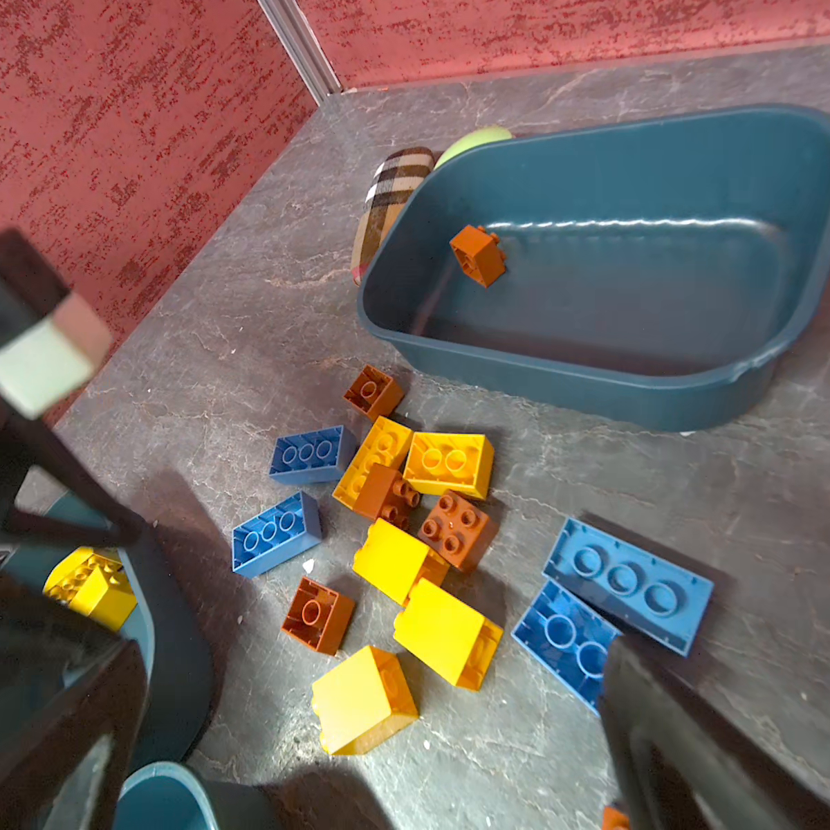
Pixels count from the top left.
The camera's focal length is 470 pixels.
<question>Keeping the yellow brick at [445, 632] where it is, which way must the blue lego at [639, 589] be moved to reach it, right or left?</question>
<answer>left</answer>
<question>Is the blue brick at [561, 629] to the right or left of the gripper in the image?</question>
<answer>right</answer>
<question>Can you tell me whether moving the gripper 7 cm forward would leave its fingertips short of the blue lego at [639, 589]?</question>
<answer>yes</answer>
